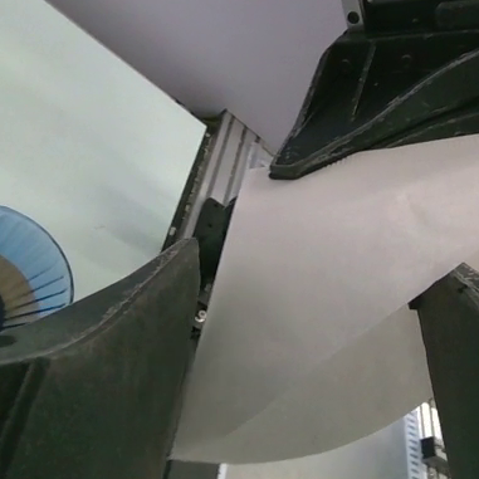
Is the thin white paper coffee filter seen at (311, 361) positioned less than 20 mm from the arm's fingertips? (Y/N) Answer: N
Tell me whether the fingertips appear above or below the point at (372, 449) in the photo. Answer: above
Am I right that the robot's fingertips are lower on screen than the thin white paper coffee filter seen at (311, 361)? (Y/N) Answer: N
